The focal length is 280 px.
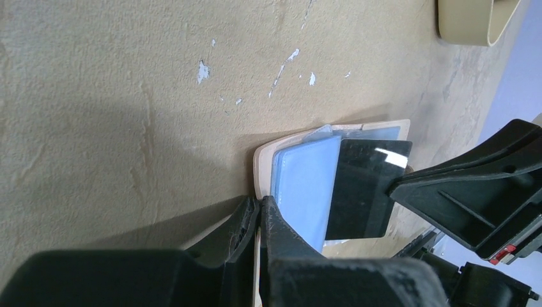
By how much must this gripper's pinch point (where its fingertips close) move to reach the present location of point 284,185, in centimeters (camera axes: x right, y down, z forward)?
(1.3, -0.8, 0.7)

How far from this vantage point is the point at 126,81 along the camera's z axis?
94 mm

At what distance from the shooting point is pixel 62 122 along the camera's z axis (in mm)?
85

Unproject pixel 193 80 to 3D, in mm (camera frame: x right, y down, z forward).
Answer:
(-33, -31, 110)

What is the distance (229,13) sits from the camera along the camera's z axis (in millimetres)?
112

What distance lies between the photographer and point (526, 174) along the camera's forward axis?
0.621ft

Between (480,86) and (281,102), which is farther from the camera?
(480,86)

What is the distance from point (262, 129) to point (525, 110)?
0.681m

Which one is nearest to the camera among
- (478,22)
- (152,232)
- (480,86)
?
(152,232)

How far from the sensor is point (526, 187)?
19.0 cm

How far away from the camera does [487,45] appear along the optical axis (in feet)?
0.795

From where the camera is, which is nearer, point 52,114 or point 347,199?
point 52,114

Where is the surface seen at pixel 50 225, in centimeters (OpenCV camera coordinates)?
(-7.5, 2.3, 9.1)

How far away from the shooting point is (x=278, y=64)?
13.8cm

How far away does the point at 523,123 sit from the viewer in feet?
0.685

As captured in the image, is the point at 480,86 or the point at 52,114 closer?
the point at 52,114

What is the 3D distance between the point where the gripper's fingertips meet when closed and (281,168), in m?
0.022

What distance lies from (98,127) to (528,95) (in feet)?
2.485

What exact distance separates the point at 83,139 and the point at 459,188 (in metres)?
0.232

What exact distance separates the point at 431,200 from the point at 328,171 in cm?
9.0

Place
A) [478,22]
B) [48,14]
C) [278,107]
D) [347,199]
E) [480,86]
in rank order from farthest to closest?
[480,86], [478,22], [347,199], [278,107], [48,14]

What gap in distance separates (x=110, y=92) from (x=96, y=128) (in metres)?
0.013

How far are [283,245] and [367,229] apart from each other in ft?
0.500

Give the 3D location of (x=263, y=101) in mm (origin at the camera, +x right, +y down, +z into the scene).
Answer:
(-6, -28, 139)

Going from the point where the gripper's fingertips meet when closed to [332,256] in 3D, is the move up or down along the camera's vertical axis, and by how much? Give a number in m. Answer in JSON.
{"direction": "down", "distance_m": 0.068}

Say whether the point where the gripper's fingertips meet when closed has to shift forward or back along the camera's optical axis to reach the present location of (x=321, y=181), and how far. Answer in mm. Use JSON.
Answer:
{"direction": "forward", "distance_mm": 30}

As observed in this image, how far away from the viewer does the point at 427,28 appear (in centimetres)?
24.7
